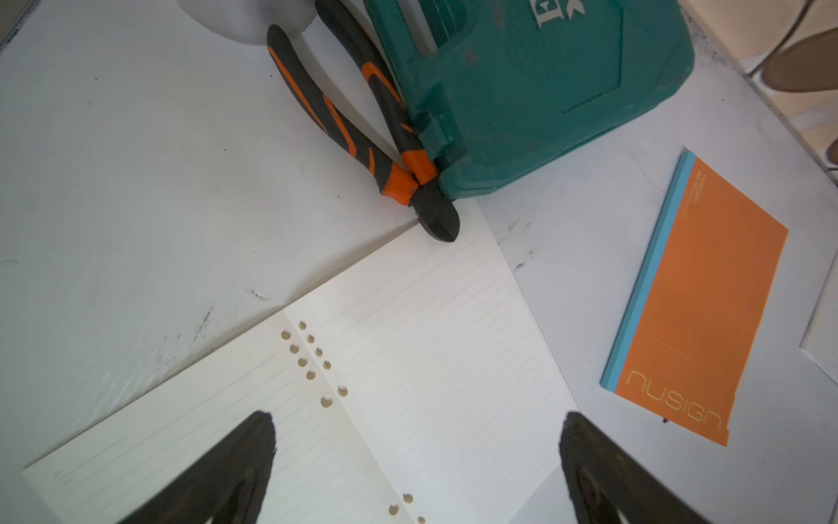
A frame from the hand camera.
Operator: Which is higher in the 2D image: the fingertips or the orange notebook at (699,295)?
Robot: The orange notebook at (699,295)
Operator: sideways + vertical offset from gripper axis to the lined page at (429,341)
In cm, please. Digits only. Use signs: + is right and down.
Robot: [0.8, 5.3]
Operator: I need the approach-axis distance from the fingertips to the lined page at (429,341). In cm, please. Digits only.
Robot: 9.9
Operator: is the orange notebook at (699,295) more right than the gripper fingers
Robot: Yep
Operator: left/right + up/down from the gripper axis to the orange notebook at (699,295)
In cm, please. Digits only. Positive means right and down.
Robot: [25.9, 5.9]
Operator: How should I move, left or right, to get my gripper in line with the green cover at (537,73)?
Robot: right
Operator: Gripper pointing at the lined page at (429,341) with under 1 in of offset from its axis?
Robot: Nope
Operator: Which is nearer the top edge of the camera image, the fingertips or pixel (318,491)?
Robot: The fingertips
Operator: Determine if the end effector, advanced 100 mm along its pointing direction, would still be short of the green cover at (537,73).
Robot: Yep
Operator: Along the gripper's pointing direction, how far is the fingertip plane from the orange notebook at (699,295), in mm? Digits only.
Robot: 163
